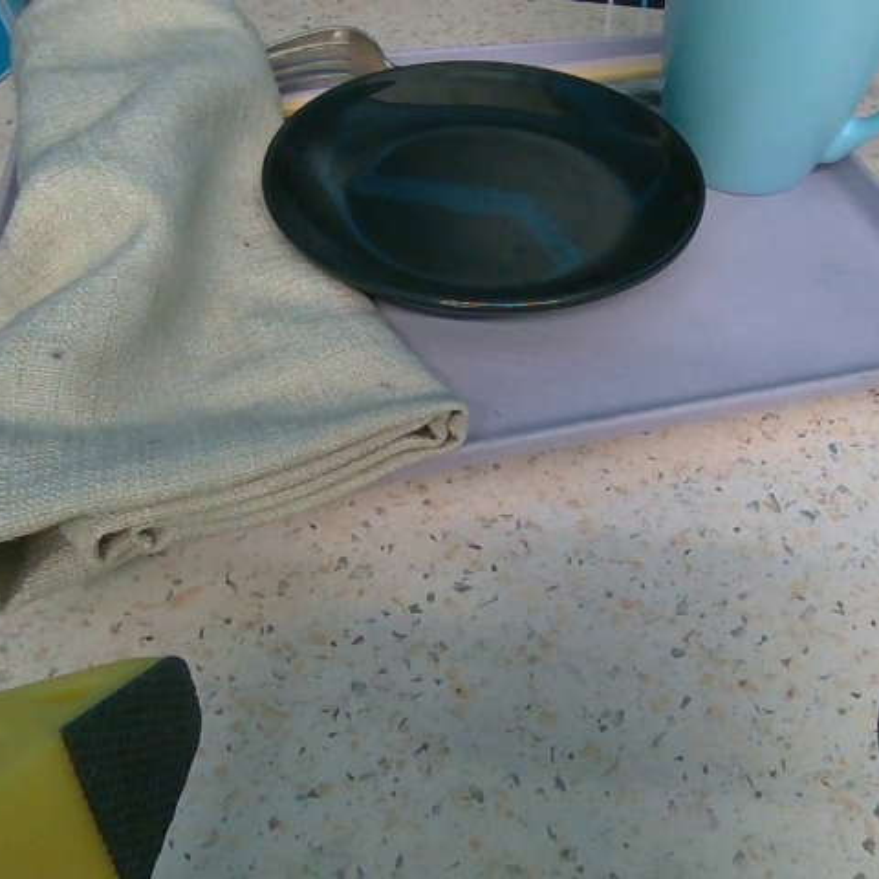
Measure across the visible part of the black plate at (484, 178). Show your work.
True span ≈ 14.8 cm
Edges: (264, 187), (702, 187)
Apparent span = 702 - 264 = 438 px
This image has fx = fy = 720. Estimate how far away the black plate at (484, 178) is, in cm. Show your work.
Distance = focal length · true span / apparent span = 720 · 14.8 / 438 = 24.3 cm
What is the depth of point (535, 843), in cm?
14.0
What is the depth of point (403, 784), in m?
0.146
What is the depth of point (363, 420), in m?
0.164
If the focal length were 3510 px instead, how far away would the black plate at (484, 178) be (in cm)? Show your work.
Distance = focal length · true span / apparent span = 3510 · 14.8 / 438 = 118.6 cm
